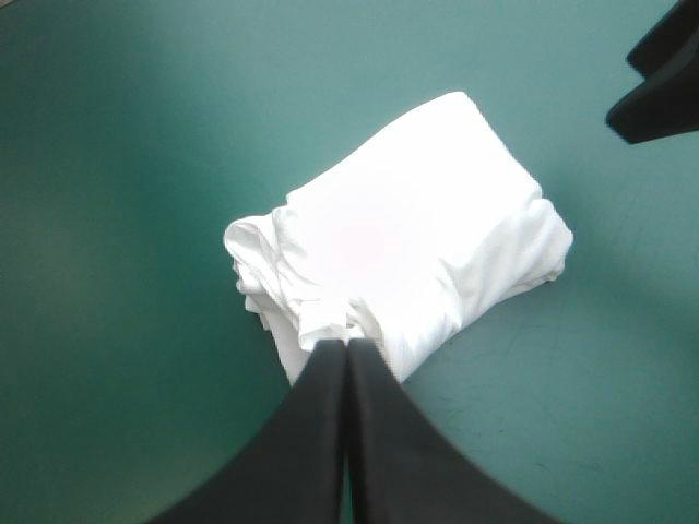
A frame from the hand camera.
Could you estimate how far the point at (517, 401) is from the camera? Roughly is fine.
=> around 362 mm
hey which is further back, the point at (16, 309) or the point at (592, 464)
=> the point at (16, 309)
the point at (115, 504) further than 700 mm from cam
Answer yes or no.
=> no
